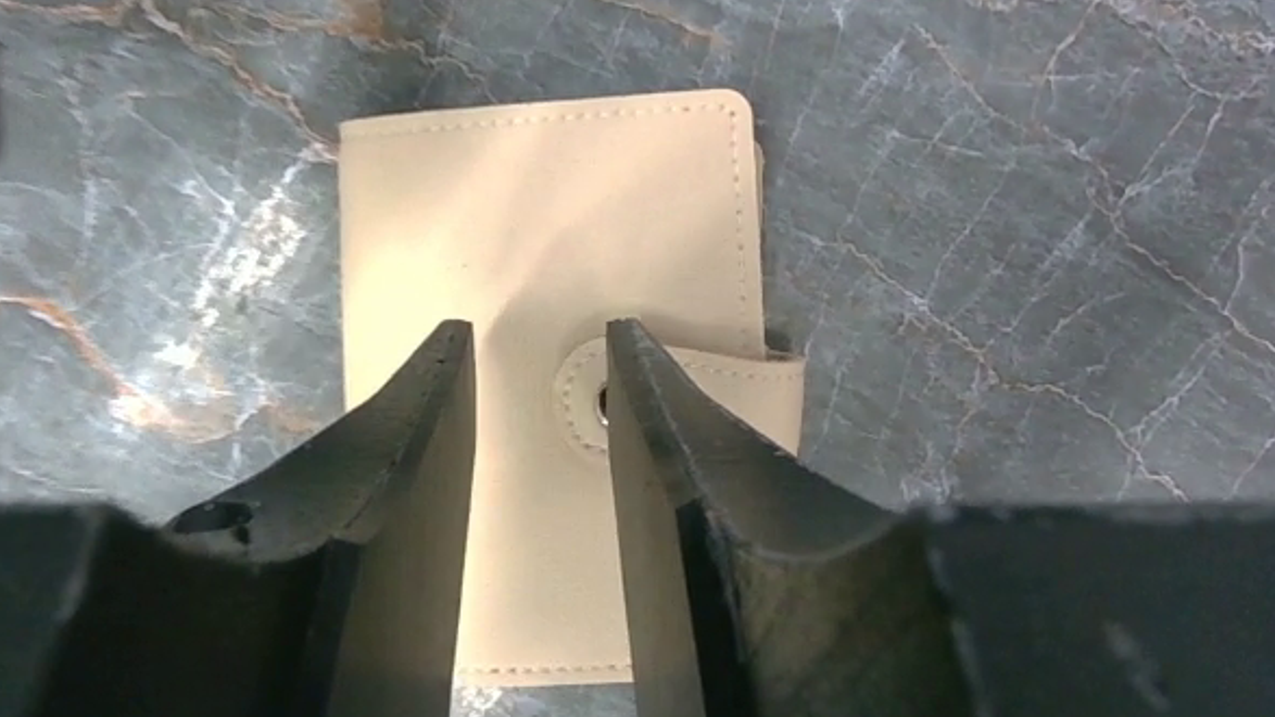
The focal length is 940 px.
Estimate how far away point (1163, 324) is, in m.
0.174
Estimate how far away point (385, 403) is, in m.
0.106
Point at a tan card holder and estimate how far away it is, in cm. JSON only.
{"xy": [550, 218], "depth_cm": 17.9}
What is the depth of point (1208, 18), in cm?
16.9
